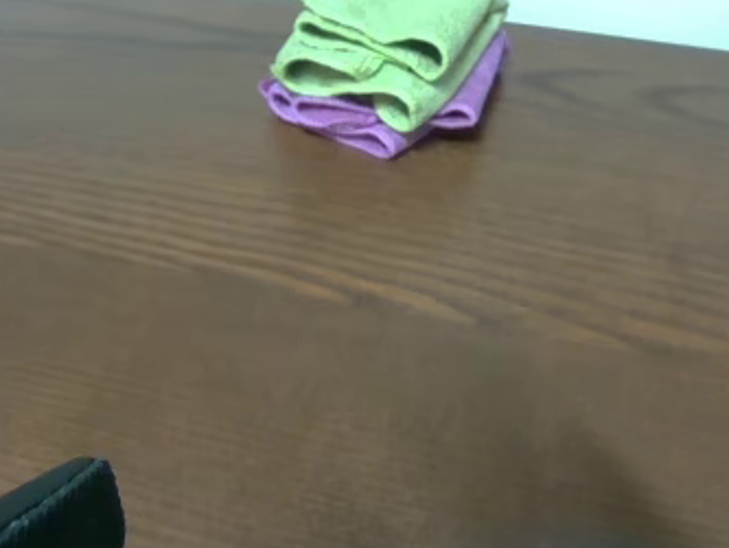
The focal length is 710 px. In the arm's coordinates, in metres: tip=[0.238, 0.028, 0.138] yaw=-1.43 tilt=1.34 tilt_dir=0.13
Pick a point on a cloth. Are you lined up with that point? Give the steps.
Cloth: pixel (340, 117)
Going straight down, the gripper lands: below the picture
Error right in the picture ≈ -0.055 m
Error up in the picture ≈ 0.328 m
Picture right, in the arm's axes = (cos(yaw), sin(yaw)) = (cos(-1.43), sin(-1.43)) = (0.140, -0.990)
Picture up, in the arm's axes = (-sin(yaw), cos(yaw)) = (0.990, 0.140)
Move = error right · picture right + error up · picture up = -0.055 · (0.140, -0.990) + 0.328 · (0.990, 0.140) = (0.317, 0.100) m
New position = tip + move = (0.238, 0.028) + (0.317, 0.100) = (0.555, 0.128) m
Length of the move = √(0.317² + 0.100²) = 0.332 m
Lined up (within 0.02 m)? 0.332 ≥ 0.02, so no
